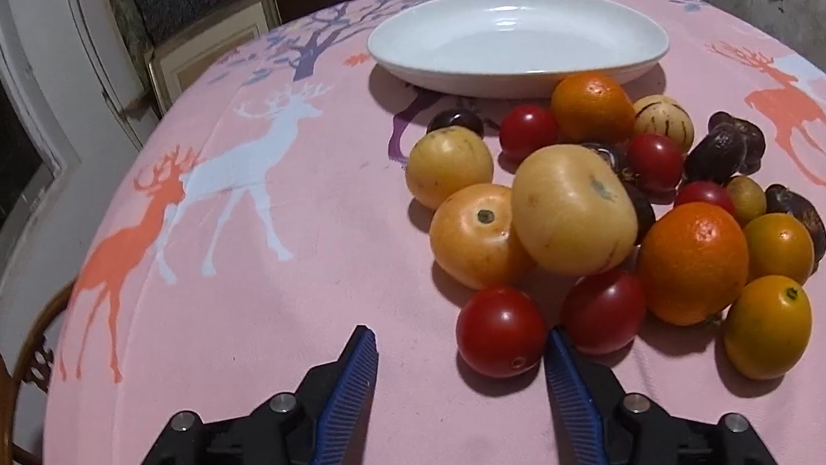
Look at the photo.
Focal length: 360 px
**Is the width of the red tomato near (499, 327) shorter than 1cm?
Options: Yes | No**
No

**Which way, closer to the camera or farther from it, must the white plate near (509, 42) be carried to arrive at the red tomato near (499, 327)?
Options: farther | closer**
closer

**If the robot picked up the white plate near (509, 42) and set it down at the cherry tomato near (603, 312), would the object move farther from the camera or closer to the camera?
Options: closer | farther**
closer

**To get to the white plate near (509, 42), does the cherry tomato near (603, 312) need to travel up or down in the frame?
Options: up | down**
up

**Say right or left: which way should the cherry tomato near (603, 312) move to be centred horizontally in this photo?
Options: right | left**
left

